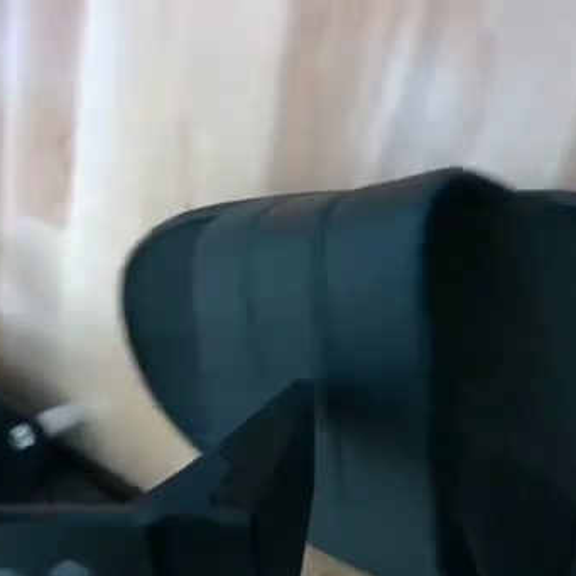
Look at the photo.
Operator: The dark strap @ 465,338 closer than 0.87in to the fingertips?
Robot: no
